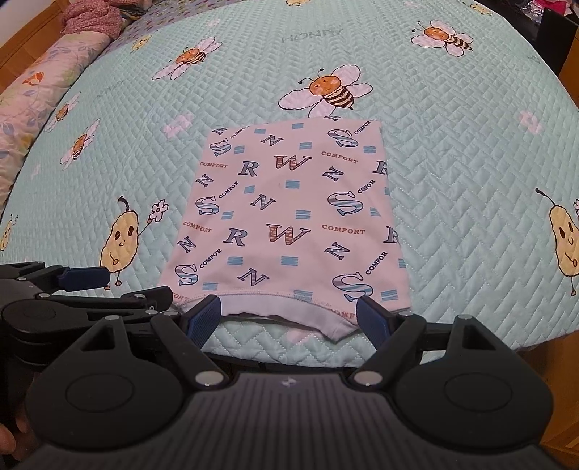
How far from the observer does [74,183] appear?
40.4 cm

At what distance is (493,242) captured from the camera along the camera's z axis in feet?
0.742

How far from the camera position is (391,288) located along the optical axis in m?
0.217

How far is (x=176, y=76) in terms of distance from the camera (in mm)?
470

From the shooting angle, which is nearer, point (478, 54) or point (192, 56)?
point (478, 54)

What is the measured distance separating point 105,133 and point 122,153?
0.134 m

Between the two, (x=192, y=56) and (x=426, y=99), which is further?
(x=192, y=56)

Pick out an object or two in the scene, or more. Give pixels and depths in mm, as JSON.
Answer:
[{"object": "soft lettered shirt", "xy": [289, 217], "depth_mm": 268}]

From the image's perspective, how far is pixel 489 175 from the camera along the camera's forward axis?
256 millimetres

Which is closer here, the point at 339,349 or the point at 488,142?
the point at 339,349

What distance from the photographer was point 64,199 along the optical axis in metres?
0.391

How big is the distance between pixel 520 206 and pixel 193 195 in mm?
399

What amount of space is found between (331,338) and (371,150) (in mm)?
200

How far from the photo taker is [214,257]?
264 millimetres

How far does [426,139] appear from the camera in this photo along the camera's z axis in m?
0.290

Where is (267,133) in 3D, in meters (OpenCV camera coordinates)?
(-0.029, -0.128, 0.317)

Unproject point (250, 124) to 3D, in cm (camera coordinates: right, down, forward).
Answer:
(-5.6, -15.5, 35.0)

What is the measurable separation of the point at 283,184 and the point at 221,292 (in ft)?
0.420
